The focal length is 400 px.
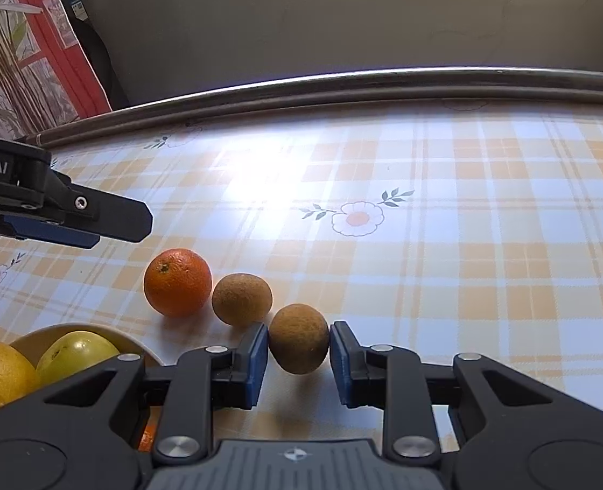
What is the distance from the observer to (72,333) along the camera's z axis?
163 millimetres

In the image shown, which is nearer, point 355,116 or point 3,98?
point 355,116

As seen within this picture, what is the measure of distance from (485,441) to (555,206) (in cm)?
19.5

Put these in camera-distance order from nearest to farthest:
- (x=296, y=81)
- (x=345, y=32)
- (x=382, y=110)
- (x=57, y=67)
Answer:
(x=382, y=110)
(x=296, y=81)
(x=57, y=67)
(x=345, y=32)

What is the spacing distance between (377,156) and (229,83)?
4.363ft

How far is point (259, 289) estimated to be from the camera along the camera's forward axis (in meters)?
0.188

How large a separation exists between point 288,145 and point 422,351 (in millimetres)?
206

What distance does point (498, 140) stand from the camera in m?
0.256

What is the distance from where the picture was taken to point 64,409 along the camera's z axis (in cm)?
6.0

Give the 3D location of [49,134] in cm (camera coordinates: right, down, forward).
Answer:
(-35.7, -15.3, 47.2)

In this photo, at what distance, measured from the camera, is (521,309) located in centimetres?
16.5

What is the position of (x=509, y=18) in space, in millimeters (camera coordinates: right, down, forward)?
(660, -706, 993)

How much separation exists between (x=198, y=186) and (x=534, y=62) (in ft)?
4.180

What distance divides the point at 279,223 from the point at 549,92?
9.78 inches

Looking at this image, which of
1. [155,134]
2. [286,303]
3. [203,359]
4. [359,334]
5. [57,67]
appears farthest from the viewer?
[57,67]

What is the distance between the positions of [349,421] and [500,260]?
0.359 ft

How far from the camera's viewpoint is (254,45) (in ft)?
4.269

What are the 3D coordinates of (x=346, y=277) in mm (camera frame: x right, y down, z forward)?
(23, 17, 207)

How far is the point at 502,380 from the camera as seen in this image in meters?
0.077

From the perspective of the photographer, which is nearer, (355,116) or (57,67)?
(355,116)

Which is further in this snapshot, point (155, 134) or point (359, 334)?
point (155, 134)

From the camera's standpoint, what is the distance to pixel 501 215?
20.8cm

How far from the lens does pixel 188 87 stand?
1492mm
